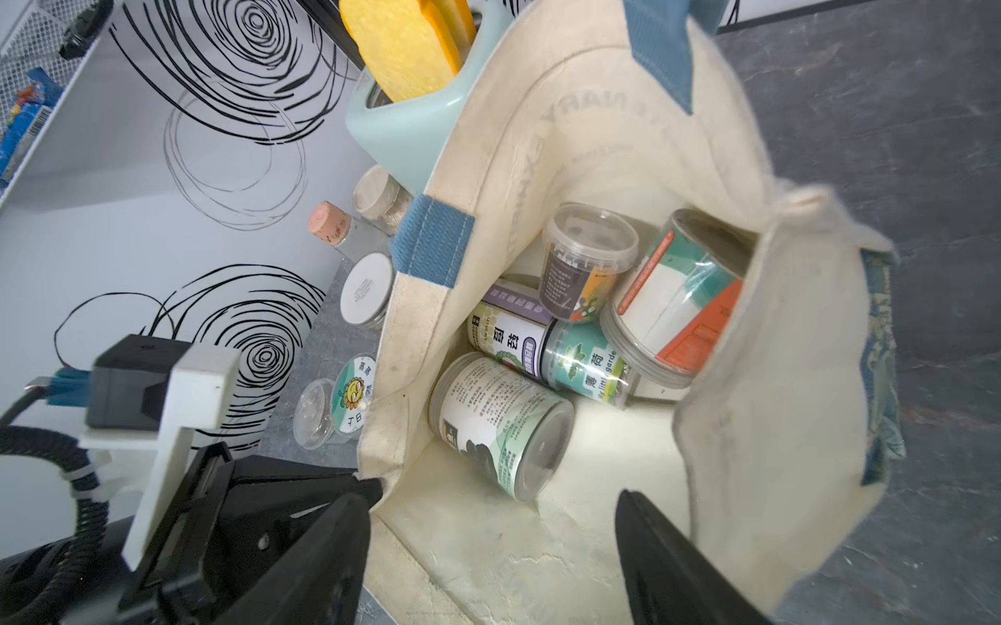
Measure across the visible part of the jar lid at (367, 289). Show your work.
Physical span ≈ 8.1 cm
Endpoints: (354, 324), (381, 253)
Span in pixels = √((381 − 354)² + (324 − 253)²) = 76 px
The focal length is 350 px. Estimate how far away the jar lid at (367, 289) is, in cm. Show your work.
Distance = focal length × physical span / span in pixels = 350 × 8.1 / 76 = 37.3 cm
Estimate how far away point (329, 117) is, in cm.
64.1
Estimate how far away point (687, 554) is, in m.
0.07
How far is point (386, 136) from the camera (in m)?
0.38
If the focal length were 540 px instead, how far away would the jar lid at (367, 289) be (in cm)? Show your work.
Distance = focal length × physical span / span in pixels = 540 × 8.1 / 76 = 57.6 cm
